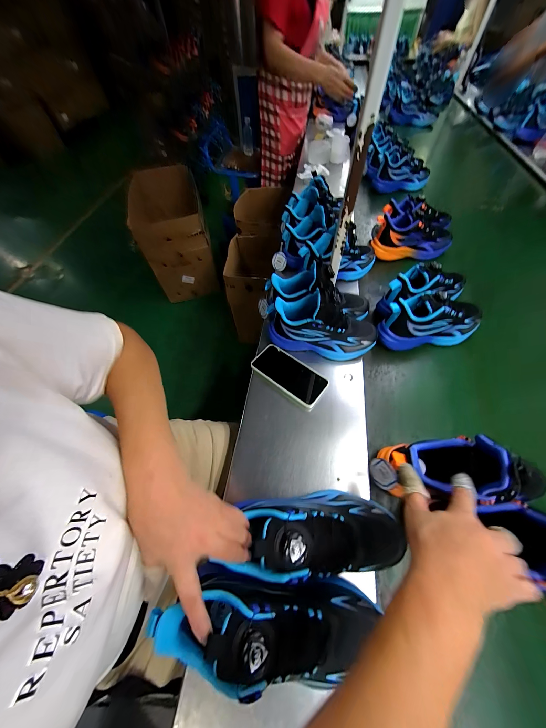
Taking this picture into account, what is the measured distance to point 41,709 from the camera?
0.428 feet

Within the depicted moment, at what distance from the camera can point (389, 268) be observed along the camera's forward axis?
2.410ft

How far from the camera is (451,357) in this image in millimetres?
556

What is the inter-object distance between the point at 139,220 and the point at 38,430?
1406 mm

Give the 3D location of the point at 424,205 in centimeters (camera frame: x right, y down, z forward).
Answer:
(45.2, -47.2, 68.8)

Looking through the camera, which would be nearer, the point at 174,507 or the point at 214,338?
the point at 174,507

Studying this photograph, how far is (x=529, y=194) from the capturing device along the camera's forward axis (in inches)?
40.46

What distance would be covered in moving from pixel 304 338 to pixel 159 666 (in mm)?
539

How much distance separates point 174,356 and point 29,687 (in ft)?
5.316

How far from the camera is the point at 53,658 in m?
0.135

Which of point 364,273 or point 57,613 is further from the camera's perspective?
point 364,273

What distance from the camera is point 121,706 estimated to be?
2.051ft

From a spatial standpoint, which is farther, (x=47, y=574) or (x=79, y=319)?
(x=79, y=319)

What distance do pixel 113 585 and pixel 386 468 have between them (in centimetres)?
36.7

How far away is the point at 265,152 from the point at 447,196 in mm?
1073

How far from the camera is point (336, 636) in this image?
0.836ft

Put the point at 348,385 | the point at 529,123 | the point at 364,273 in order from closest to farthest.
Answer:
the point at 348,385
the point at 364,273
the point at 529,123

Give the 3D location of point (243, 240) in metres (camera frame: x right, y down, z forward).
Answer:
(-0.148, -0.628, 1.178)

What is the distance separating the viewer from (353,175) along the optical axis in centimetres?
38.0

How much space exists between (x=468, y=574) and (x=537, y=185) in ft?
5.308

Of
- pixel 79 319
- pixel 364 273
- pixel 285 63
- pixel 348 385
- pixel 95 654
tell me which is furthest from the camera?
pixel 285 63

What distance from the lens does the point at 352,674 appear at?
158mm

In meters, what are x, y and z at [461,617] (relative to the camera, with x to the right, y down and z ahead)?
(0.135, 0.182, 0.165)
